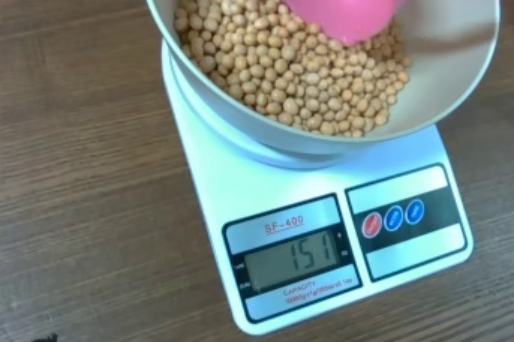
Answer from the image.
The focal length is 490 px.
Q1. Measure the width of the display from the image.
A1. I'd say 20 mm.

